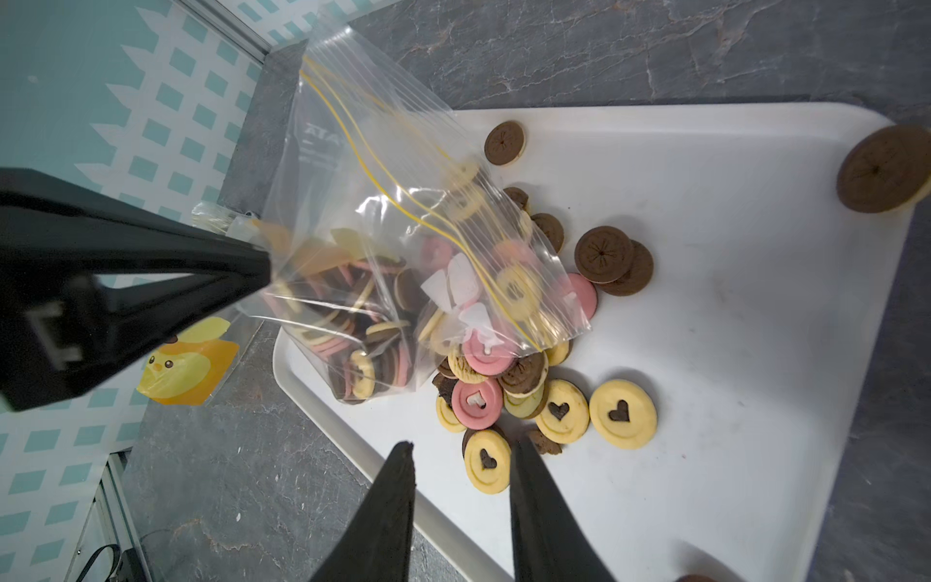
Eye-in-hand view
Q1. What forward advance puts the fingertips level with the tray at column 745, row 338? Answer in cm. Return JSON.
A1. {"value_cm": 6.3}

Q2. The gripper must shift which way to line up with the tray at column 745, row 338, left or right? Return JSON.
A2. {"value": "right"}

